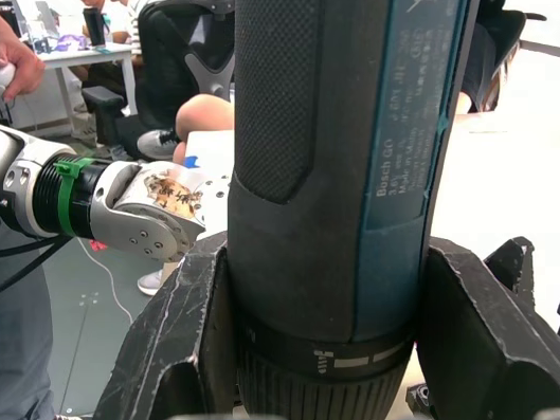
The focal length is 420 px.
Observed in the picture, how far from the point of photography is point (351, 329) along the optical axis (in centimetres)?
6.8

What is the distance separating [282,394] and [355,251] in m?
0.04

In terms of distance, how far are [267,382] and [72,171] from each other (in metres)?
0.24

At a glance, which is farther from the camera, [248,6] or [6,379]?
[6,379]

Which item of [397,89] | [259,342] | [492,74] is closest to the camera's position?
[397,89]

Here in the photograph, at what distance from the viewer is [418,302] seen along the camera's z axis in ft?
0.25

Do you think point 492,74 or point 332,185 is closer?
point 332,185

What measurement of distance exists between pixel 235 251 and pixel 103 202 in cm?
21.9

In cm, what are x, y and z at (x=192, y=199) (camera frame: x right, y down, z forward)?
(-5.5, -0.7, 26.5)

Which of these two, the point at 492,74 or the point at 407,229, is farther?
the point at 492,74

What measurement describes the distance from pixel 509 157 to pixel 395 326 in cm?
54.7

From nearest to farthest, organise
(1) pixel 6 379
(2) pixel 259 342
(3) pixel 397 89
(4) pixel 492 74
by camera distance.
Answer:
(3) pixel 397 89 → (2) pixel 259 342 → (1) pixel 6 379 → (4) pixel 492 74

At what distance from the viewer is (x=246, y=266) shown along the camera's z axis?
0.234ft

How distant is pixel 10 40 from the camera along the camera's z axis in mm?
681

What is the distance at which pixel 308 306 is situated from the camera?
0.220ft

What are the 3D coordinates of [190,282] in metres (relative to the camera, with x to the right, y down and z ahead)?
(-0.015, 0.012, 0.069)

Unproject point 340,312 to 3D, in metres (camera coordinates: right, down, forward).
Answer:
(0.010, 0.016, 0.067)

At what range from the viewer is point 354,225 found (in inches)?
2.37

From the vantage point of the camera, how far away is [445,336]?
7.0cm

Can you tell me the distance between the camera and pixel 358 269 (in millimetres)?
63

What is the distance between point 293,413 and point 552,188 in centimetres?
47.5

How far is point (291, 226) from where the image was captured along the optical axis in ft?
0.20

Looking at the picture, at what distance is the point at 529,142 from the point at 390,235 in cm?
63.0
